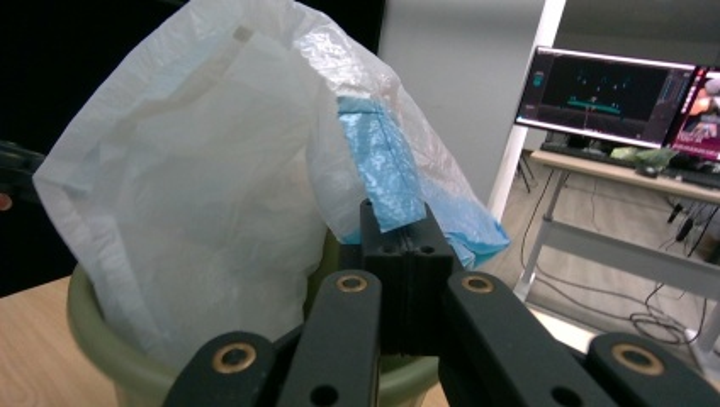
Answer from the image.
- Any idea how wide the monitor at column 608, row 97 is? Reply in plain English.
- The real width of the monitor at column 608, row 97 is roughly 13.4 inches.
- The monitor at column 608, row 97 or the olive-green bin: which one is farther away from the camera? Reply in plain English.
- Between the monitor at column 608, row 97 and the olive-green bin, the object deeper in the scene is the monitor.
